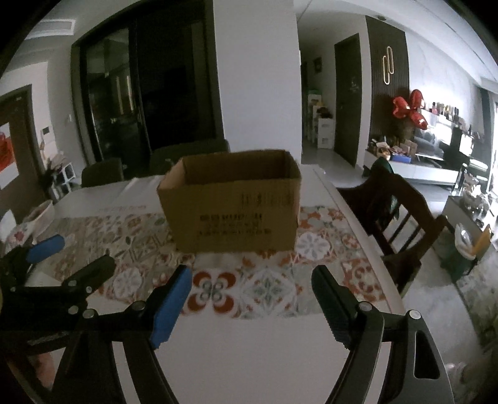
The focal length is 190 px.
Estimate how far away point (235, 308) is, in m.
0.266
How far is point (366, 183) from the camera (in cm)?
59.5
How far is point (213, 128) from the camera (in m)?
1.449
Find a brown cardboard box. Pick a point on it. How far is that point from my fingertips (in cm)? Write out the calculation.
Where the fingertips would meet: pixel (253, 266), depth ≈ 12.9 cm
Brown cardboard box: pixel (222, 202), depth ≈ 29.3 cm
Ahead = object depth − fingertip depth = 29.3 − 12.9 = 16.4 cm
Right of the fingertips ≈ -4.7 cm
Down from the fingertips ≈ -5.4 cm
Total distance = √(ahead² + right² + down²) = √(16.4² + (-4.7)² + (-5.4)²) = 17.9 cm
